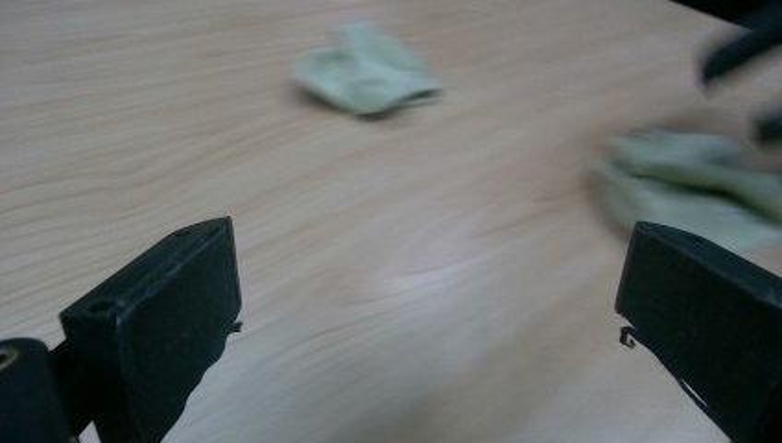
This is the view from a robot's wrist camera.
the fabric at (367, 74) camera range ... 0.25 m
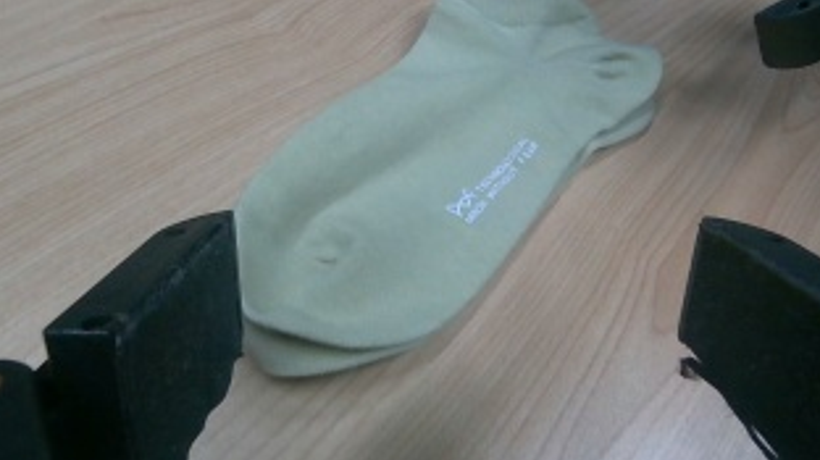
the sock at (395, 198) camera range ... 0.19 m
